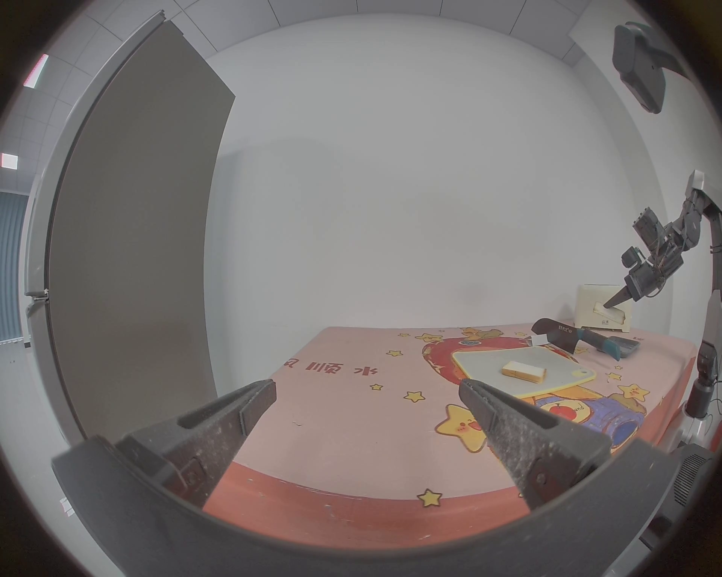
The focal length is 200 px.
Does the spot at (520,394) fall at a range of less than 22 in from the camera?
Options: Yes | No
Yes
Does the spot at (267,154) fall at a range of less than 40 in from the camera?
Options: Yes | No
Yes
Does the spot at (469,191) fall at a range of less than 20 in from the camera?
Options: No | Yes
No
Does the spot at (426,388) fall at a range of less than 20 in from the camera?
Options: Yes | No
Yes
Does the spot at (464,278) fall at a range of less than 40 in from the camera?
Options: Yes | No
Yes
Does the spot at (468,345) fall at a range of less than 13 in from the camera?
Options: No | Yes
No
Find the depth of the spot at (291,454).
Options: 6.2 in | 13.5 in
6.2 in
